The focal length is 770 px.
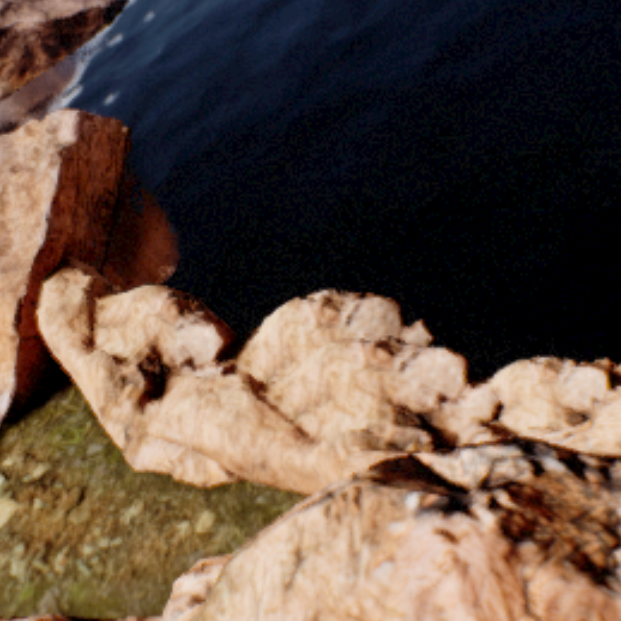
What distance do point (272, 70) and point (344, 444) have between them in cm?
3640

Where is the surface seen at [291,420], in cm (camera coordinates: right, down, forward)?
(-109, 448, 3291)

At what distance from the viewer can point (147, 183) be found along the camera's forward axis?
54676mm

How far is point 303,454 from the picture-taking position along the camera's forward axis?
31117 millimetres

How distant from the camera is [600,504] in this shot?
2191 centimetres

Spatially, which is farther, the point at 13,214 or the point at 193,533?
the point at 13,214

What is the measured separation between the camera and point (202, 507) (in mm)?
32489

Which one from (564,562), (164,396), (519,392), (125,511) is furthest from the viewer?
(164,396)

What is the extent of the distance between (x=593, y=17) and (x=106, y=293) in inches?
1278

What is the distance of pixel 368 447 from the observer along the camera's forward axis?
30.1m

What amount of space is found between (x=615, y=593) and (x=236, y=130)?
136ft

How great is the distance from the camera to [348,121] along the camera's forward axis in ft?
164

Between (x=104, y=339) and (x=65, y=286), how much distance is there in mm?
4971

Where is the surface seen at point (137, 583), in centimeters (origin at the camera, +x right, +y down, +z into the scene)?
(-690, 1050, 2995)

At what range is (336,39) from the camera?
57.0 m

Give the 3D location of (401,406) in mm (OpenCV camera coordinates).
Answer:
(3258, 3640, 31926)

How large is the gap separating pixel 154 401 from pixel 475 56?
29.6 m

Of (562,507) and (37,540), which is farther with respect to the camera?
(37,540)

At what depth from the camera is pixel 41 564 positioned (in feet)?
106

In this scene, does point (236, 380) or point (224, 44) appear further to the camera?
point (224, 44)

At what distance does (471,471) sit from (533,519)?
13.5 ft

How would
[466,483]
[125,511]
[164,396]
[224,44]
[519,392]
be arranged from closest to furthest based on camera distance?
[466,483] → [519,392] → [125,511] → [164,396] → [224,44]

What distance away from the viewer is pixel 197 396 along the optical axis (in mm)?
34723
